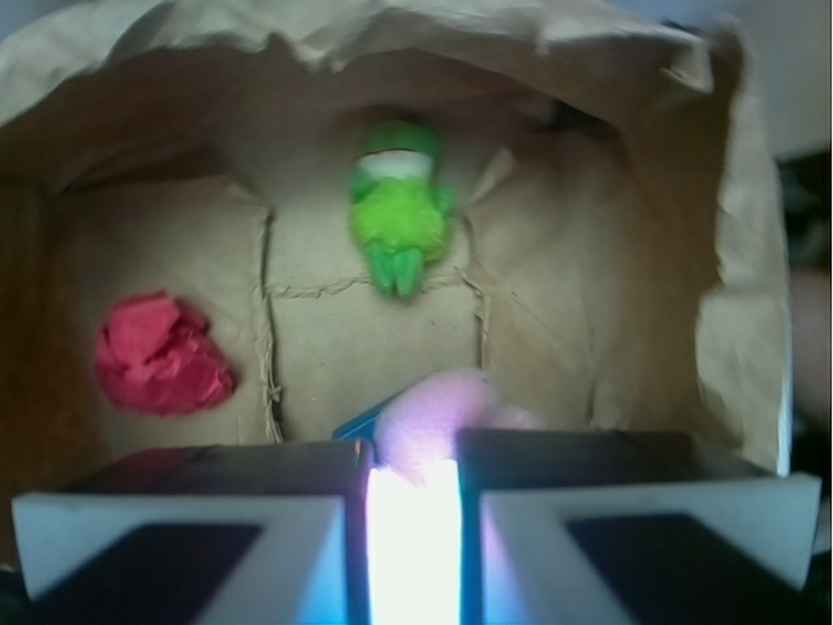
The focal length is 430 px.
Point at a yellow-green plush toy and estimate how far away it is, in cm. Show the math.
Position in the image: (400, 224)
Opposite edges: (398, 293), (404, 121)
Size in the image = √((404 − 398)² + (293 − 121)²) = 172 px
True size ≈ 7.5 cm
Distance = focal length × true size / size in the image = 430 × 7.5 / 172 = 18.8 cm
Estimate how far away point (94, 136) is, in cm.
18.1
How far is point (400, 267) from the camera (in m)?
0.188
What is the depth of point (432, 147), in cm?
18.8
